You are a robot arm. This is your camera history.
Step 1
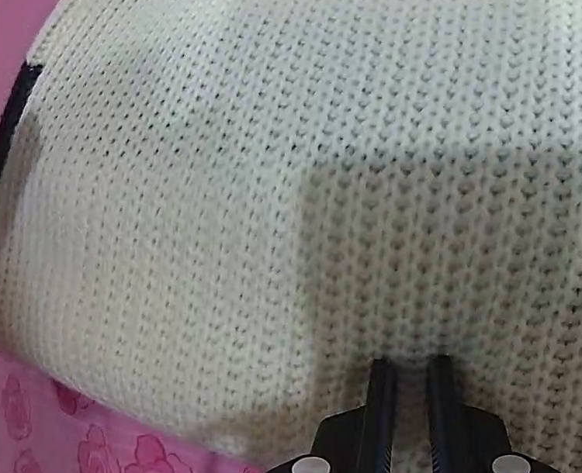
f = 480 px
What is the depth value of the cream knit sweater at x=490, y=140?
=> 11.9 centimetres
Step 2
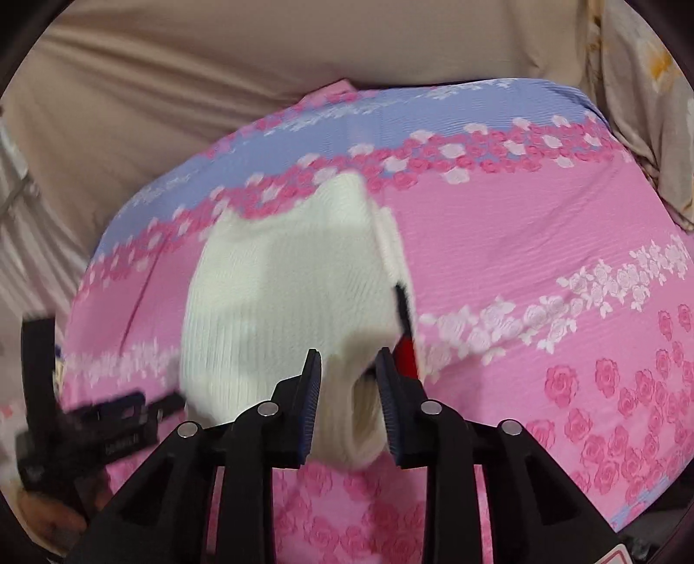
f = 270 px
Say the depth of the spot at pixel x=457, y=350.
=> 22.7 centimetres
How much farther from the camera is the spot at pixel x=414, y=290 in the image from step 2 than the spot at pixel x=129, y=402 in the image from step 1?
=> 10.6 centimetres
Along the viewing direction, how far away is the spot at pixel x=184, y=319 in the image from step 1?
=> 15.1 centimetres
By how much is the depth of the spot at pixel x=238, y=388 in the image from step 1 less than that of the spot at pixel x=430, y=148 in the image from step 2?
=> 22.3 centimetres
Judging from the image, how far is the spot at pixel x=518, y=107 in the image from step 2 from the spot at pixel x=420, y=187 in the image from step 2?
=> 32.2 centimetres
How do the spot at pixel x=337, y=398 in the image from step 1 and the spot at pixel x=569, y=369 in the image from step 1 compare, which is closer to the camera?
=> the spot at pixel x=569, y=369 in the image from step 1
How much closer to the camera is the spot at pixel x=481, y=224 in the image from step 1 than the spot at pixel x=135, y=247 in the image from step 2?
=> 37.7 centimetres
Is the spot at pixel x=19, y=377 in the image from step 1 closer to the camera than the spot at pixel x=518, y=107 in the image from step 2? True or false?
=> true
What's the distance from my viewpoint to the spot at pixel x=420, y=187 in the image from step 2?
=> 33.1 centimetres
